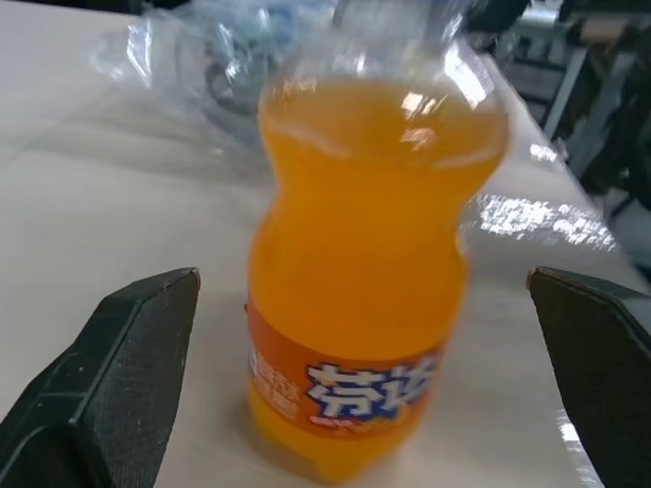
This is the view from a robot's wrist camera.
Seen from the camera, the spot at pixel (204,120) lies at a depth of 32.6 cm.
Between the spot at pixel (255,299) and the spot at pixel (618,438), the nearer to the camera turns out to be the spot at pixel (618,438).
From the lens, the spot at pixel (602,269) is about 25.5 cm away.
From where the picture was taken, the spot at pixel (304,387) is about 12.4 cm away.
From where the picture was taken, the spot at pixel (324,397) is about 12.3 cm away.
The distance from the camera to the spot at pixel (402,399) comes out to 12.6 cm.
